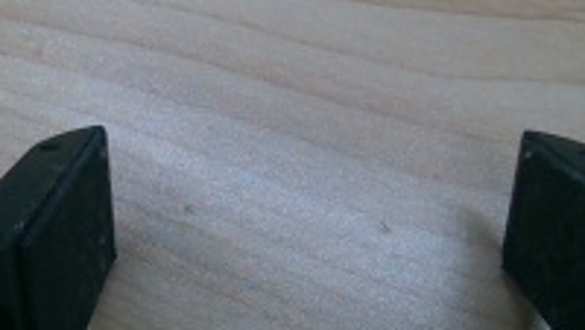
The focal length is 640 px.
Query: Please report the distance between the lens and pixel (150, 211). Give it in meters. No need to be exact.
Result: 0.11 m
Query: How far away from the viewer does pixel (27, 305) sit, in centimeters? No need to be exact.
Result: 6 cm
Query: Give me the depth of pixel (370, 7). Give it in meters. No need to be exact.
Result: 0.13 m
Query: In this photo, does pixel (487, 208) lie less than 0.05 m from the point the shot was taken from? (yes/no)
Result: no
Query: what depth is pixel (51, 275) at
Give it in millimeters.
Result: 68 mm
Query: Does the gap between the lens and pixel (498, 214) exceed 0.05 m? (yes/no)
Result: yes
